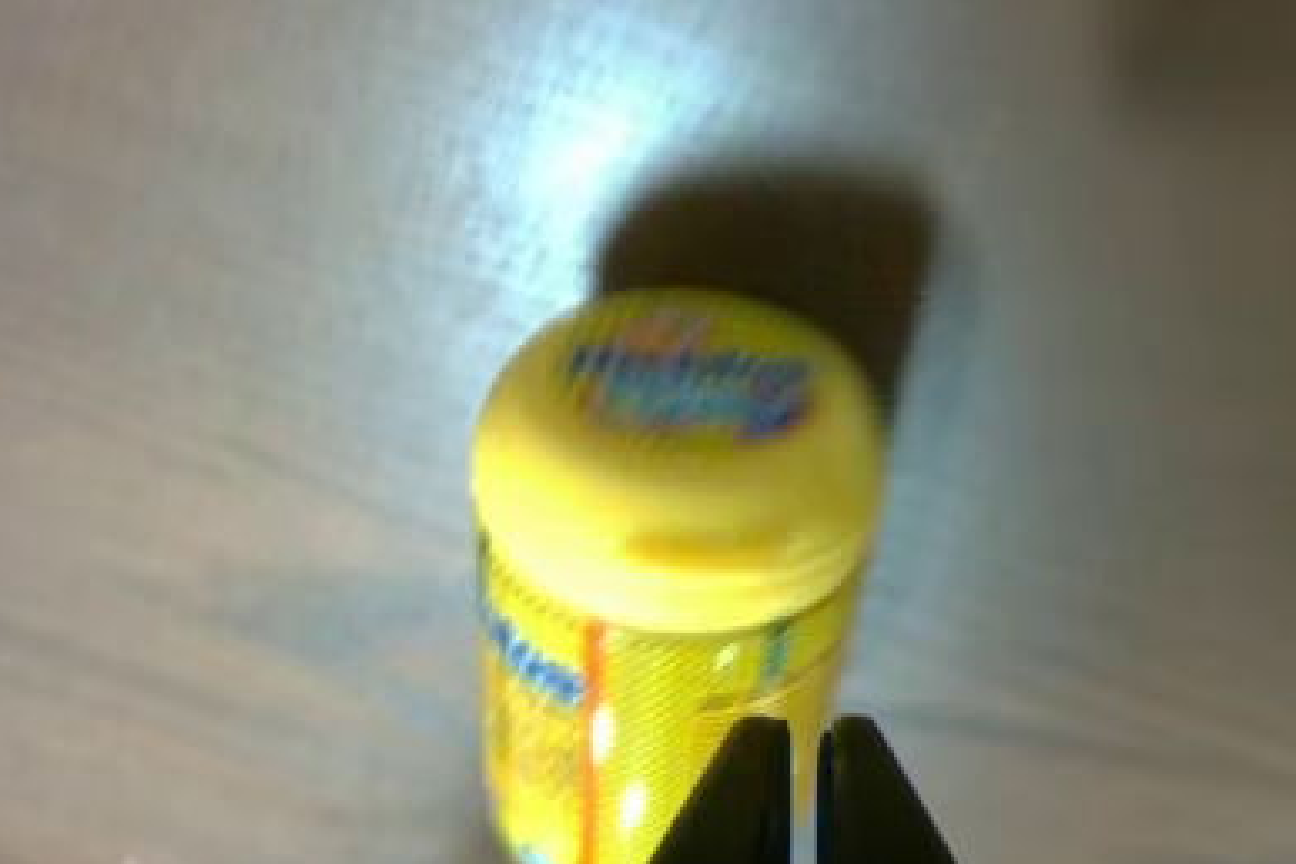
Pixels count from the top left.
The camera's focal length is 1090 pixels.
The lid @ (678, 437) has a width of 4.9 cm.
